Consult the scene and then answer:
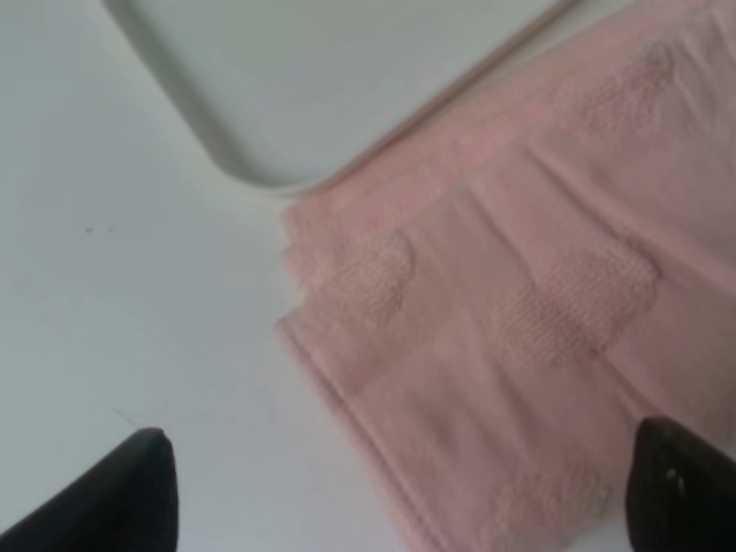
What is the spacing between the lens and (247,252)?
0.840 feet

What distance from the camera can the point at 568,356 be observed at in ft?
0.71

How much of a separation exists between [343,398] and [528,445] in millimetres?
60

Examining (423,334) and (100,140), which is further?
(100,140)

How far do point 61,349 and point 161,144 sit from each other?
8.7 cm

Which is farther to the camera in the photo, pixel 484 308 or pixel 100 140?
pixel 100 140

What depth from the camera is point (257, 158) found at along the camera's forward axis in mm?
266

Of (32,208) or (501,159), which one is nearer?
(501,159)

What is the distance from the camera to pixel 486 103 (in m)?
0.25

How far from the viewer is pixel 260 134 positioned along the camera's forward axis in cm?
26.9

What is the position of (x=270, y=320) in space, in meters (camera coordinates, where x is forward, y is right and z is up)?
(0.246, -0.034, -0.016)

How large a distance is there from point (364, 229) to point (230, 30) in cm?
10.7

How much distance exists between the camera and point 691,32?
0.789 feet

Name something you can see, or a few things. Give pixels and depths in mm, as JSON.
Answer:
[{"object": "pink towel", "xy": [518, 323], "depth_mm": 225}]

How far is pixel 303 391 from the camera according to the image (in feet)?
0.77

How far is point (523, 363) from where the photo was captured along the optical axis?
0.22m

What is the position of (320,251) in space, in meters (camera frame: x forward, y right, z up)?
(0.249, -0.017, 0.009)

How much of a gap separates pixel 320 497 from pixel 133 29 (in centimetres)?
20.8
